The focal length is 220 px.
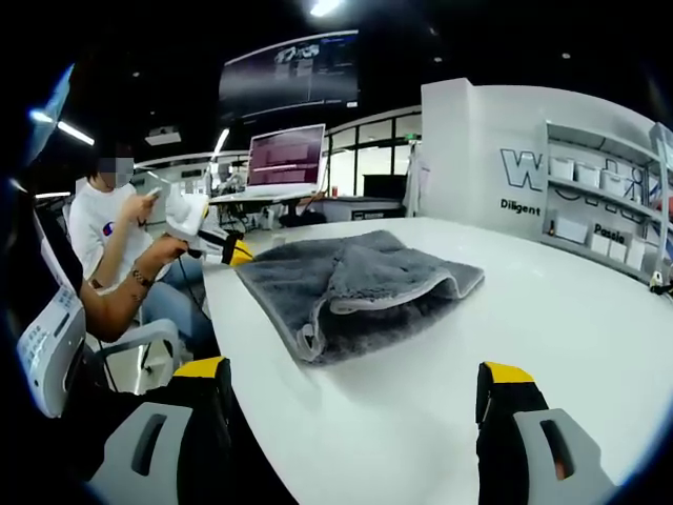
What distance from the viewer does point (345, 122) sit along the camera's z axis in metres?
4.438

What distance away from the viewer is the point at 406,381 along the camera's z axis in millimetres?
154

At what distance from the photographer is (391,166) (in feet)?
12.481

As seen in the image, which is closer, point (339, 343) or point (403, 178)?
point (339, 343)

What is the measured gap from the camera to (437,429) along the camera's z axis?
0.352 feet

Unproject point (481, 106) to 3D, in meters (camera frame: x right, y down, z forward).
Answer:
(1.680, -1.956, 1.904)

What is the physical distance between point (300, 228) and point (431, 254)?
45.7 centimetres

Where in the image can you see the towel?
[337, 285]

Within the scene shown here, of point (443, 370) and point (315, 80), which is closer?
point (443, 370)

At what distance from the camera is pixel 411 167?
2.533 meters

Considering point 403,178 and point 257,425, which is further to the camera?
point 403,178

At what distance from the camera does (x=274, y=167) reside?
0.747 metres

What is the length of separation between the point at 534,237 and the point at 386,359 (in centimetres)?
269.4

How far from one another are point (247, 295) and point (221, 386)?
0.729ft

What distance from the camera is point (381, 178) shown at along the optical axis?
3.710 meters

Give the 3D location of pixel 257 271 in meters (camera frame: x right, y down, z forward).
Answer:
(-0.140, 0.014, 0.332)

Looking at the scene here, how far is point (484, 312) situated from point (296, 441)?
25.8cm

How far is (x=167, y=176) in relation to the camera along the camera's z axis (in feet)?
14.222
